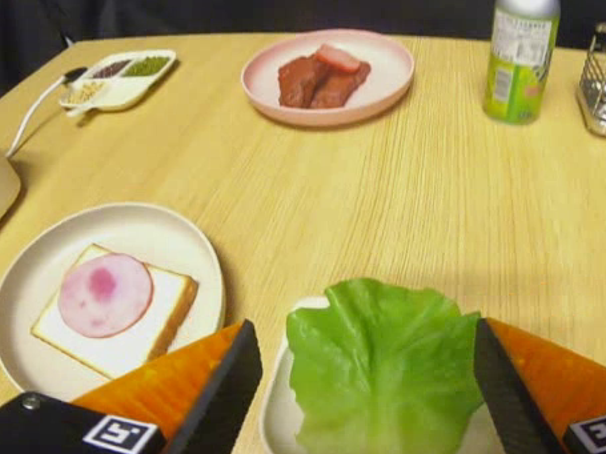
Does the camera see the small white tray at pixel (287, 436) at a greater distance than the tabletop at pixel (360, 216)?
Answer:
no
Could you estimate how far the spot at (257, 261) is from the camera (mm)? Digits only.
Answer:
327
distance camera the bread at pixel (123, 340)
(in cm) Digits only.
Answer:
26.3
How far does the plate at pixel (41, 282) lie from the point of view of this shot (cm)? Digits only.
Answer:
31.6
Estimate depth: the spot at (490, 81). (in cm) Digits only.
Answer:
37.4
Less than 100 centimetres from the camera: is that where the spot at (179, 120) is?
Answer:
yes
